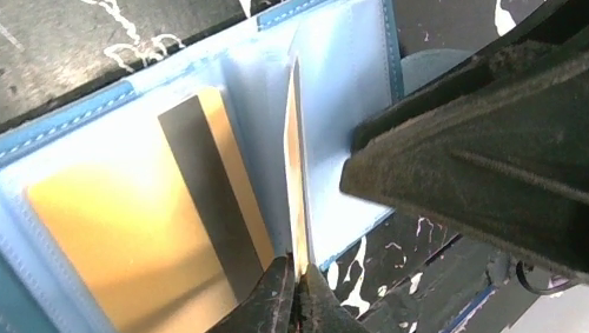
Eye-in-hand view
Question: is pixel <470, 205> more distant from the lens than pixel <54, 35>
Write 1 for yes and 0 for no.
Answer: 1

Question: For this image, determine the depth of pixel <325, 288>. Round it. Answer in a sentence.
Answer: From the lens, pixel <325, 288> is about 0.12 metres away.

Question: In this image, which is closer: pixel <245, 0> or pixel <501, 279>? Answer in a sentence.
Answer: Of pixel <245, 0> and pixel <501, 279>, the camera is closer to pixel <245, 0>.

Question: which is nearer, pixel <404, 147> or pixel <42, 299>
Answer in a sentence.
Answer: In this photo, of pixel <404, 147> and pixel <42, 299>, the one closer to the camera is pixel <42, 299>.

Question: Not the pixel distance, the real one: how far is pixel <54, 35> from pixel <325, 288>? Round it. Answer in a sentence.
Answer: The estimated distance from pixel <325, 288> to pixel <54, 35> is 0.09 metres.

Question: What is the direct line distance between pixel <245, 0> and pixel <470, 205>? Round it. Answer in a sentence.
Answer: A string stretched from pixel <245, 0> to pixel <470, 205> would measure 0.09 metres.

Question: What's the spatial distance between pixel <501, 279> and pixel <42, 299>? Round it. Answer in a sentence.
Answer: Pixel <501, 279> and pixel <42, 299> are 0.30 metres apart.

